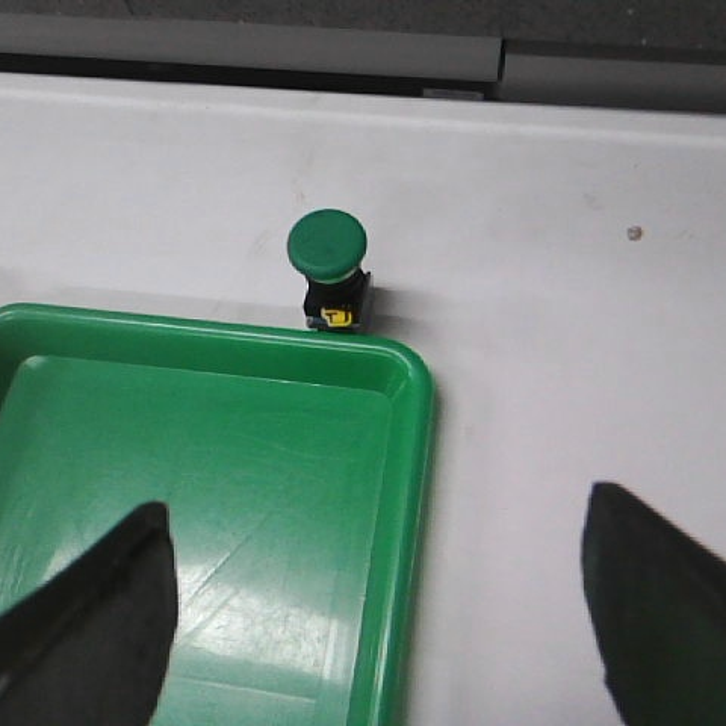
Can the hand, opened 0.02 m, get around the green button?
No

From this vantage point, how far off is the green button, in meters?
0.350 m

